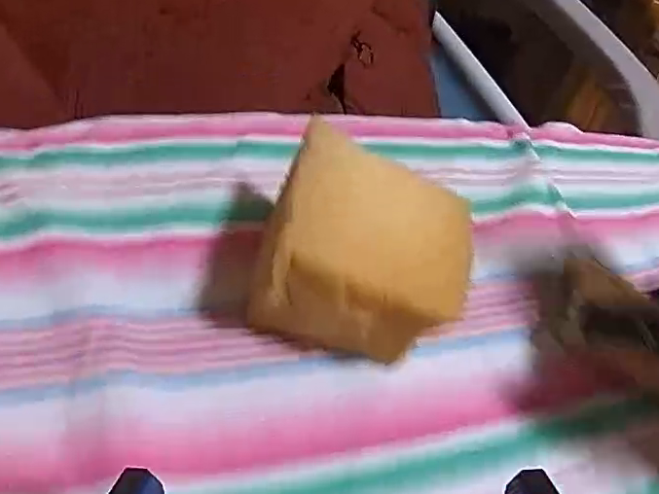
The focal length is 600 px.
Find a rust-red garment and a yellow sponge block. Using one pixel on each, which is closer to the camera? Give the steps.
Rust-red garment: at (152, 26), depth ≈ 43.3 cm
Yellow sponge block: at (361, 260), depth ≈ 20.3 cm
Depths: 20.3 < 43.3
Closer: yellow sponge block
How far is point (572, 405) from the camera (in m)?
0.260
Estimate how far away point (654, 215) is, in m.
0.365
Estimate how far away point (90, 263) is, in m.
0.235
